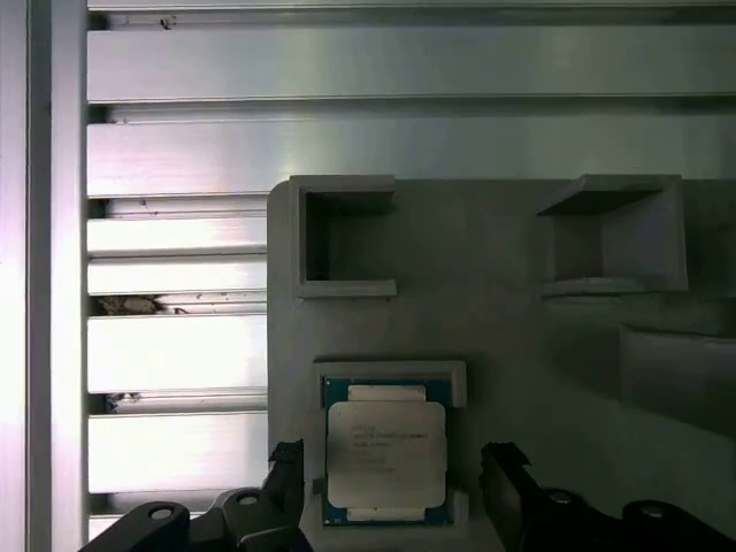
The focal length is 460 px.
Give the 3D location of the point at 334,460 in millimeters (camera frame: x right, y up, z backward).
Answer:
(-12, -64, -164)

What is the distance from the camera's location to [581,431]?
0.181m

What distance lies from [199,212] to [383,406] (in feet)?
0.357

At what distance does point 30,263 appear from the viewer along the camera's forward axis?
18.5 cm

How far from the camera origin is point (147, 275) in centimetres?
18.6

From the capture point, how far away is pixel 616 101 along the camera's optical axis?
19.3 cm

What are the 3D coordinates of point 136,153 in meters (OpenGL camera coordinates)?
(-0.096, 0.053, -0.187)

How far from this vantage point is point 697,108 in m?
0.195

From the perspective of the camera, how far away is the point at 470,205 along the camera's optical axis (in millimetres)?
183

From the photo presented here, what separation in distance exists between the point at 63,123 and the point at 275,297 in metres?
0.115

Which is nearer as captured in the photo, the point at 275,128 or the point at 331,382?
the point at 331,382

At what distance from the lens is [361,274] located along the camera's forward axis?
18.1 centimetres

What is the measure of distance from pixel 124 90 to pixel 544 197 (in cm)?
17.9

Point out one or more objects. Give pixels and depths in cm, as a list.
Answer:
- grey plastic plate (495, 346): 18.1 cm
- cpu (385, 454): 16.4 cm

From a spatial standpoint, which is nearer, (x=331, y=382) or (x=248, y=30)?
(x=331, y=382)

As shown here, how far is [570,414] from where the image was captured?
0.181 m

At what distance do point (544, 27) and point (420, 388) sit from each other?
0.161 meters
